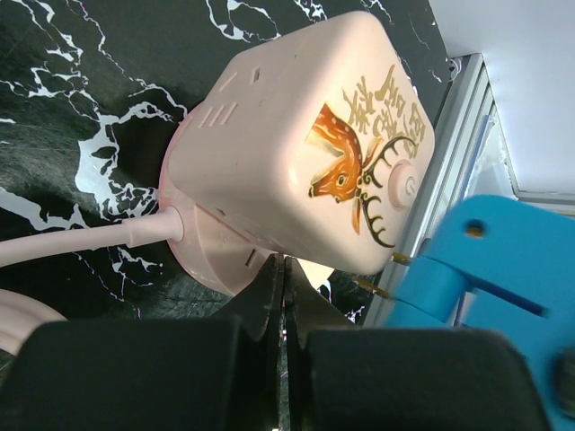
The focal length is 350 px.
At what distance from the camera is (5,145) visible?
0.352 feet

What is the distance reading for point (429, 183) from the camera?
33.4cm

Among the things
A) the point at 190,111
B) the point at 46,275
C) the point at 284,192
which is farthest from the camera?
the point at 190,111

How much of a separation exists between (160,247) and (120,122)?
0.052m

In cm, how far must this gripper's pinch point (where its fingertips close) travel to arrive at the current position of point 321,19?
14.3

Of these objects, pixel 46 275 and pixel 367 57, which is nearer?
pixel 367 57

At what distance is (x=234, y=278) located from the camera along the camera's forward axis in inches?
5.34

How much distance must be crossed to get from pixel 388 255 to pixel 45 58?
0.125 m

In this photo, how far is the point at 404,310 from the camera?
90 millimetres

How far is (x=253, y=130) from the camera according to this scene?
0.285 ft

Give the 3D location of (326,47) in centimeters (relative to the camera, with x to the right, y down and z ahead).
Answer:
(0.9, -4.2, 8.6)

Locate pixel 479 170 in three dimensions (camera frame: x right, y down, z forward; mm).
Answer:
(220, -56, 401)

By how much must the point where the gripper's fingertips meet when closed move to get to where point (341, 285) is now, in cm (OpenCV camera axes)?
(3.9, 2.7, 9.4)

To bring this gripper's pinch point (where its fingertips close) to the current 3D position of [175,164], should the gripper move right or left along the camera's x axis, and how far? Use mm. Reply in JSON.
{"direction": "left", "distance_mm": 34}

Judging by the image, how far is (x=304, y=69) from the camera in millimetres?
86

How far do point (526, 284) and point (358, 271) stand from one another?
0.041m

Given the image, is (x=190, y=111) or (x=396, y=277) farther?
(x=396, y=277)

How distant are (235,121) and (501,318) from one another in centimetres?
8.4

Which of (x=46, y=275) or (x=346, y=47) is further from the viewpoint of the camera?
(x=46, y=275)

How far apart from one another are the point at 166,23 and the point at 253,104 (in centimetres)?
7.5

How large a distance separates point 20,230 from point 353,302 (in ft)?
0.673

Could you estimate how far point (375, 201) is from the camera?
0.096m

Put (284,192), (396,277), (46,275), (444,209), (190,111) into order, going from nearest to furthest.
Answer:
(284,192) → (46,275) → (190,111) → (396,277) → (444,209)

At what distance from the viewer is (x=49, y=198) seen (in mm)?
117

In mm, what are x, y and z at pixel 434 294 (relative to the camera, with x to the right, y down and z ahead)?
(37, 19, 90)

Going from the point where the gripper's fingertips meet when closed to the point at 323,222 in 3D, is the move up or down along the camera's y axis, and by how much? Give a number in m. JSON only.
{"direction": "up", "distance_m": 0.018}

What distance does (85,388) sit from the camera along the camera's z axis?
3.0 cm
